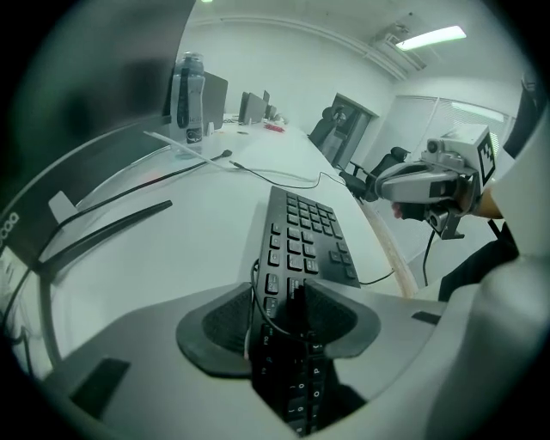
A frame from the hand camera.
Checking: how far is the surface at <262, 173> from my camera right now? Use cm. about 31.1 cm
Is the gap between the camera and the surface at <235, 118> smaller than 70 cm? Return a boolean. false
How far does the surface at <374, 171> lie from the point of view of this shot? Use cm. about 151.7 cm
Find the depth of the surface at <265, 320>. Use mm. about 82 mm
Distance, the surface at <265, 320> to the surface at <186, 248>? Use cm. about 11.4 cm
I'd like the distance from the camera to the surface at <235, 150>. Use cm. about 38.8 cm
